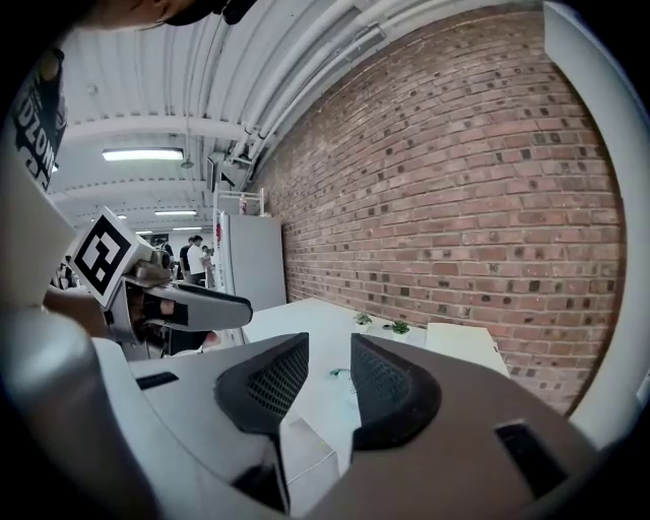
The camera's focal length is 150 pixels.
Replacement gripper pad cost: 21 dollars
Q: What's the distance between point (424, 172) and the point at pixel (335, 372), in cm? Reply in plain English.
A: About 86.9 centimeters, straight-line.
Q: From this vantage point, how far off is the point at pixel (335, 372), in cm? Reply in plain English.
A: Depth: 42.9 centimeters.
Q: How far from the camera would you say point (424, 172) is, in cm? Reply in plain English.
A: Depth: 56.8 centimeters.
Q: Under 300 centimeters from the camera, point (215, 245)? True or false?
A: True.
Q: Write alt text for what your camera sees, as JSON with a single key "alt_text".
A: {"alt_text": "Wide-angle view past two dark gripper fingers toward a white surface beside a brick wall, with people in the background."}
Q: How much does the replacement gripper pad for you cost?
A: The replacement gripper pad costs 21 dollars.
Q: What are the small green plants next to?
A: The small green plants are next to the brick wall, on the white surface.
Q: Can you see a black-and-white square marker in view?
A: Yes, there is a black-and-white square marker on the left side of the view.
